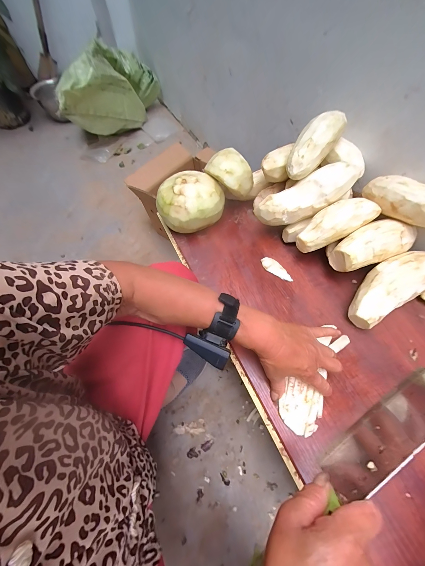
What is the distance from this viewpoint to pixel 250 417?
58.8 cm

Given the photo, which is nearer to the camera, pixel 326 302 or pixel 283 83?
pixel 326 302

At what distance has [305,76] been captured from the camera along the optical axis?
1.564ft

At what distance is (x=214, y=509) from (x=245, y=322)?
20.00 inches

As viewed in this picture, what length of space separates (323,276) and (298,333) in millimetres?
184

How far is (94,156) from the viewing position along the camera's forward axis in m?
1.176

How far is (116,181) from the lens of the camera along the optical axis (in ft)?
3.499

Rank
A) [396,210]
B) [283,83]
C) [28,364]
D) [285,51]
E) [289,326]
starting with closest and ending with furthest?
[28,364], [289,326], [396,210], [285,51], [283,83]

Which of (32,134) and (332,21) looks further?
(32,134)

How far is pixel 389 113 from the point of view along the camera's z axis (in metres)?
0.392

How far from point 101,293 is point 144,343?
13.2cm

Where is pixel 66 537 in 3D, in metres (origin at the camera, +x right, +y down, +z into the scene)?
(-0.125, 0.218, 0.193)

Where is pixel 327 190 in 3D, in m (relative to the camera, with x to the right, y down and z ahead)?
(0.208, -0.167, 0.406)

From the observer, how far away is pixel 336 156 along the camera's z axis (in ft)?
1.413

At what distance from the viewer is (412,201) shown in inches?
14.41

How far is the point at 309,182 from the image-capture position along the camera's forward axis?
410 mm

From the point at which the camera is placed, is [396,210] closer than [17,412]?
No

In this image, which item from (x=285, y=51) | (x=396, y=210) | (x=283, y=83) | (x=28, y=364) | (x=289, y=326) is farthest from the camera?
(x=283, y=83)

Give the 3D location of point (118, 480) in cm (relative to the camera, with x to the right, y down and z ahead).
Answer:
(-11.2, 23.6, 26.8)

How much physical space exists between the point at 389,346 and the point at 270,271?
240mm

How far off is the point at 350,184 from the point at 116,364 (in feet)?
1.661

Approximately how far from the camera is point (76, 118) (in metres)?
1.038

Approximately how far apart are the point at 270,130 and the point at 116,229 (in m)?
0.694
